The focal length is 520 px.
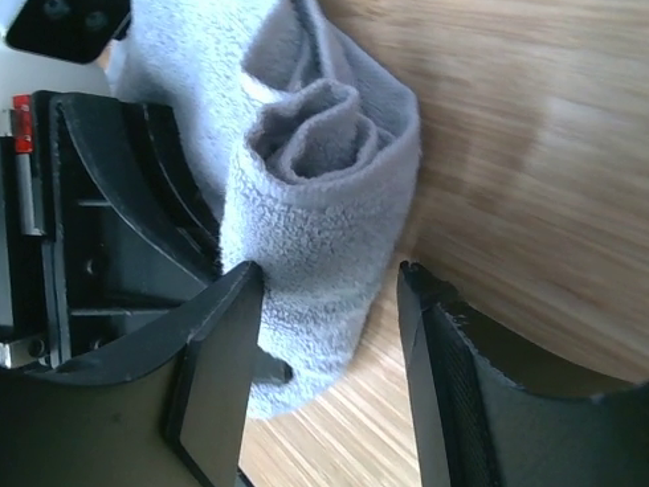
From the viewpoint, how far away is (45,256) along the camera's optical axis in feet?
0.613

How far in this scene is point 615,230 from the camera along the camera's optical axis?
10.2 cm

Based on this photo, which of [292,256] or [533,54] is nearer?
[533,54]

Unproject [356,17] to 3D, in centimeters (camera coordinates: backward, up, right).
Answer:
(-13.8, 6.2, 0.9)

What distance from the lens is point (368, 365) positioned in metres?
0.185

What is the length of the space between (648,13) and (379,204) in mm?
67

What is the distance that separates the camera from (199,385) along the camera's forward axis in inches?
3.45

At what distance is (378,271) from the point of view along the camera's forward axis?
146 millimetres

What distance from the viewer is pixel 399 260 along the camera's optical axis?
0.510 feet

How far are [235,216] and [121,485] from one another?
82 millimetres

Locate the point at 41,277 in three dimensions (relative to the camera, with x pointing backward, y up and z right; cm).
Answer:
(-19.3, -1.2, -10.4)

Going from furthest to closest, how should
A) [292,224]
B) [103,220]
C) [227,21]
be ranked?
[103,220] > [227,21] > [292,224]

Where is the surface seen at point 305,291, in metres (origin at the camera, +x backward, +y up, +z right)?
(-0.146, -0.013, -0.005)

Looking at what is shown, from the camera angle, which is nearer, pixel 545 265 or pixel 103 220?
pixel 545 265

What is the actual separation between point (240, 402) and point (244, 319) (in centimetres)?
1.9

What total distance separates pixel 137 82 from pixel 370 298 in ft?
0.427

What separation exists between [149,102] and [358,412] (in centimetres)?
14.6

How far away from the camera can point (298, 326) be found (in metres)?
0.157

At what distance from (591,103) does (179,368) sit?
0.089 metres

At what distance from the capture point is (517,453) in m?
0.058

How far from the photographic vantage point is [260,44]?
0.139 m

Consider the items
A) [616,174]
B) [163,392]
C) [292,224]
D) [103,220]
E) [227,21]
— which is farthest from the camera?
[103,220]
